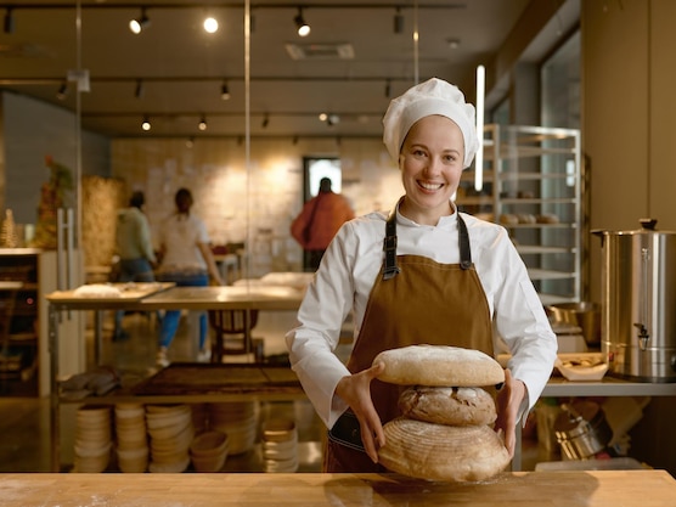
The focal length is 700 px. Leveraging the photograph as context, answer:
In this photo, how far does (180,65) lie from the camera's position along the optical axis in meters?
4.61

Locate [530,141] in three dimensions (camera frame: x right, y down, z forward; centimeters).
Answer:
(117, -68, 430)

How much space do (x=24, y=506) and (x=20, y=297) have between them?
4.78 m

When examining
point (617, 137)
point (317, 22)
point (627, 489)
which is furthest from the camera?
point (317, 22)

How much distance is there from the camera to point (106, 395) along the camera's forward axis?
360 cm

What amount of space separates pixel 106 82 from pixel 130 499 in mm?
3916

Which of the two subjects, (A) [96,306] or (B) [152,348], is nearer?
(A) [96,306]

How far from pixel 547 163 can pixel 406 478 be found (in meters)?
3.24

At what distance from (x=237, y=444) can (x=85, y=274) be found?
151 cm

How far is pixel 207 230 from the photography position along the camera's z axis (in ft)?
14.6

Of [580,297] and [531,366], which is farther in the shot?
[580,297]

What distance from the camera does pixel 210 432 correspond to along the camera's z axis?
3.98 meters

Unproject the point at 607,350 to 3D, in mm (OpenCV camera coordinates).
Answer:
(945, 342, 2497)

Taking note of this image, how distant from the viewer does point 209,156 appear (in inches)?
176

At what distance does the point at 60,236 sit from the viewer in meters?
4.12

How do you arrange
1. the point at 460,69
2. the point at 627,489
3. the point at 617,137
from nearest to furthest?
the point at 627,489, the point at 617,137, the point at 460,69

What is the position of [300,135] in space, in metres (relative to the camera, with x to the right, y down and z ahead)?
(-0.24, -0.77, 4.59)

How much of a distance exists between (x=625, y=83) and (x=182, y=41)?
2.77 metres

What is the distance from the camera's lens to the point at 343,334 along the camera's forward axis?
5115 millimetres

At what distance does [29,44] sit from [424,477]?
4.58 meters

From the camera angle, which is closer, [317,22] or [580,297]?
[580,297]

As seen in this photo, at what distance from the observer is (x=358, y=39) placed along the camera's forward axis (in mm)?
4797

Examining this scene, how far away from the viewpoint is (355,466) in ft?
5.28
